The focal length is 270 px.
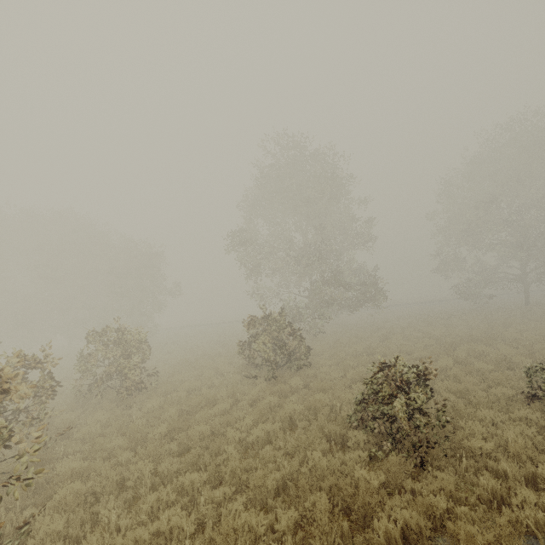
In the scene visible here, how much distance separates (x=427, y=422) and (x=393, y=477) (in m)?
1.53

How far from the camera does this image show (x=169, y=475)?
6.43 metres

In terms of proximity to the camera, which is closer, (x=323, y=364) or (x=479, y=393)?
(x=479, y=393)

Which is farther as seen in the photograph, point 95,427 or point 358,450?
point 95,427

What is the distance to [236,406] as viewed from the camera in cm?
1079

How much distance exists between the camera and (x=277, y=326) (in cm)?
1283

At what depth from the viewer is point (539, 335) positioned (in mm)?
15555

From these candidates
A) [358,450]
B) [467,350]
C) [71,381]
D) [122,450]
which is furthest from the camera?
[71,381]

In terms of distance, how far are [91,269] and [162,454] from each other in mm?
30965

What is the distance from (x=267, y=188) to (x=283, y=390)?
17.7 meters

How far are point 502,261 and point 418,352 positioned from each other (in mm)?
27360

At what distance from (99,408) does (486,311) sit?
31339mm

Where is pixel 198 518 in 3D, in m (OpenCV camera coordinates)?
(-1.39, 4.63, 5.14)

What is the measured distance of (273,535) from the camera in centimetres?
450

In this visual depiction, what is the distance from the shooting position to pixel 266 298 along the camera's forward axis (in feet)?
84.8

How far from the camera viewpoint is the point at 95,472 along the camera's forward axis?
6.73 meters

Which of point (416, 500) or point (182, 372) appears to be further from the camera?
point (182, 372)

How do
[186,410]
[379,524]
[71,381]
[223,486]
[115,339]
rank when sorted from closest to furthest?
[379,524] → [223,486] → [186,410] → [115,339] → [71,381]

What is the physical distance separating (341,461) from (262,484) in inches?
74.6

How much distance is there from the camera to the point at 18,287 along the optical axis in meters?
35.0

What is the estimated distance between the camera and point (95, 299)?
34.6 meters
